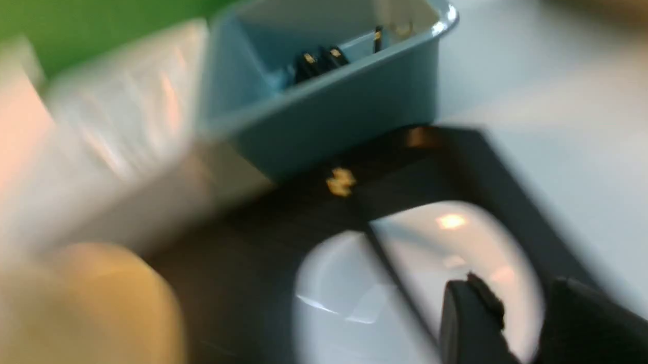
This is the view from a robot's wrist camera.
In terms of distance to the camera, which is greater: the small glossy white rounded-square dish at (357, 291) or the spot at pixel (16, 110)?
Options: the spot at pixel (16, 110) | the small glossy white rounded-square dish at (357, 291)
the spot at pixel (16, 110)
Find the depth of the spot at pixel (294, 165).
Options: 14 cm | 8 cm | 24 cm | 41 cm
41 cm
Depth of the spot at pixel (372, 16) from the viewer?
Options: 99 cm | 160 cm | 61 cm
61 cm
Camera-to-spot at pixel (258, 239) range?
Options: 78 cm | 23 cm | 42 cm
42 cm
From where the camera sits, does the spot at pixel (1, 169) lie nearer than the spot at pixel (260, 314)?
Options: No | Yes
No
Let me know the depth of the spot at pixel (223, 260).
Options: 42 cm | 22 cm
42 cm
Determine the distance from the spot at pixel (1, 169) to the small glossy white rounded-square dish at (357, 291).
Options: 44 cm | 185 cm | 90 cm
44 cm
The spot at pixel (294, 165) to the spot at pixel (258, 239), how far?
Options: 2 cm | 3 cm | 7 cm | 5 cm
7 cm
